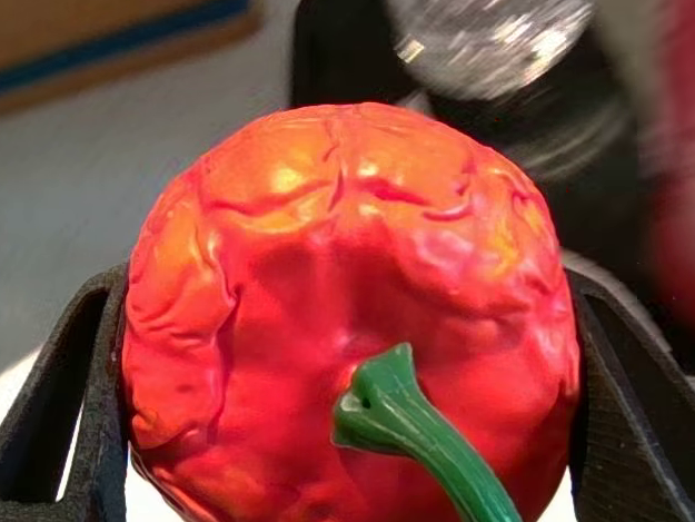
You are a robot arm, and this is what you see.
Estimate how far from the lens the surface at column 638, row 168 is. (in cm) 23.9cm.
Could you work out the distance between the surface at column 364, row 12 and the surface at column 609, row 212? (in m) 0.137m.
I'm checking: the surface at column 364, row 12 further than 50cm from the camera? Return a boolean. False
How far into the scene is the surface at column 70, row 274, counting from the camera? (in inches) 11.9in.
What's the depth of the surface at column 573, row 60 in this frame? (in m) 0.267m.
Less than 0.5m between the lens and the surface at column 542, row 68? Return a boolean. True
